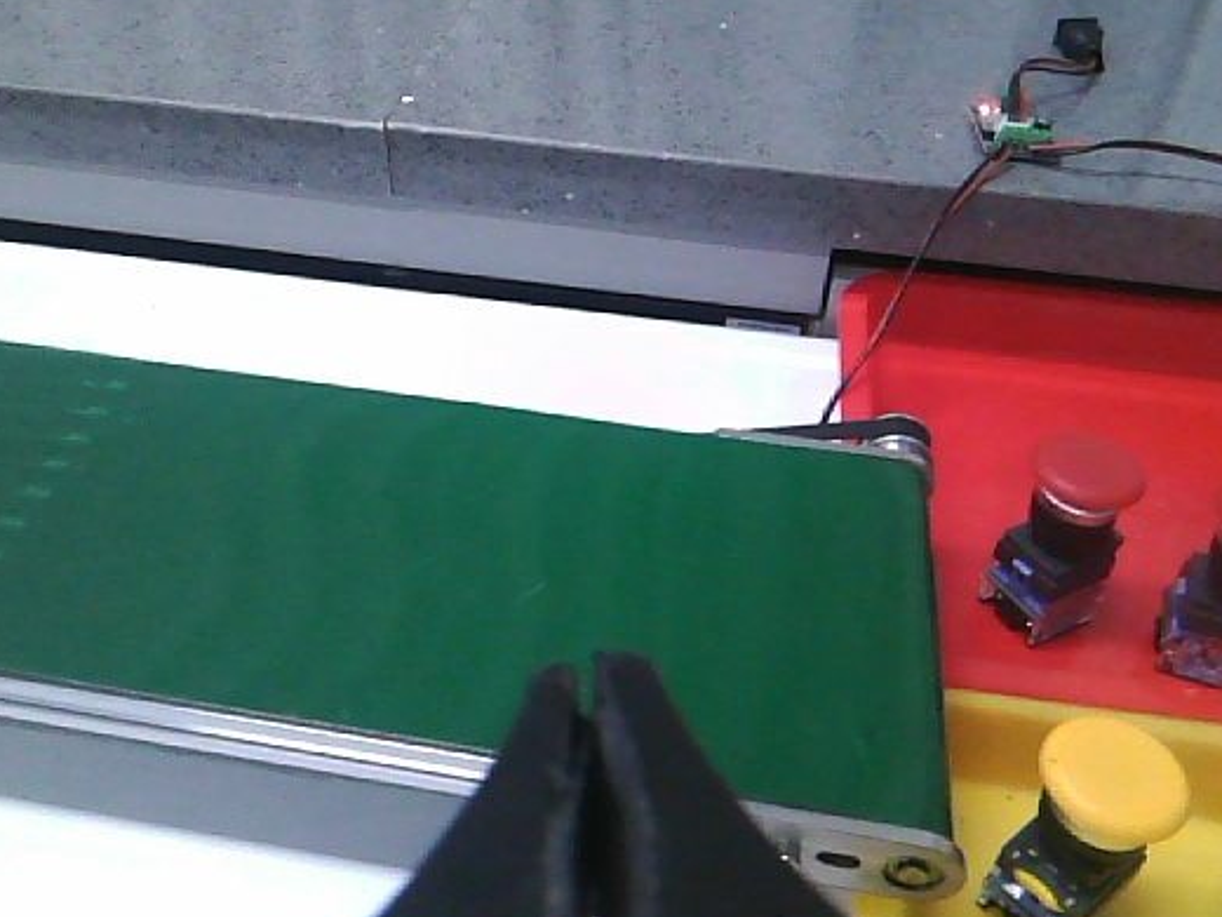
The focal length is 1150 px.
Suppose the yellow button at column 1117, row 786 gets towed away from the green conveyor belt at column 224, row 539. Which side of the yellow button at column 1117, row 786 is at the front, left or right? Right.
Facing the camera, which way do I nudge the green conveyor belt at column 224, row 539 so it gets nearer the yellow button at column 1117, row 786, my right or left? Left.
